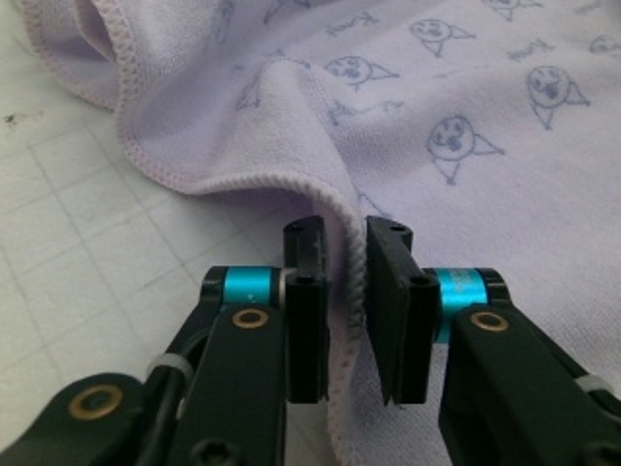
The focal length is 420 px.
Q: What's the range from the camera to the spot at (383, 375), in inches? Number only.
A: 3
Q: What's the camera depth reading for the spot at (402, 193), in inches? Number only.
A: 5
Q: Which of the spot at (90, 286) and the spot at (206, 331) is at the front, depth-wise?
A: spot at (206, 331)
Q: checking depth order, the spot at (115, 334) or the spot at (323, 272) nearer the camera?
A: spot at (323, 272)
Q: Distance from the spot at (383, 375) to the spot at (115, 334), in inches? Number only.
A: 3
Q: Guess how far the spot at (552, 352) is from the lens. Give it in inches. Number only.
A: 3
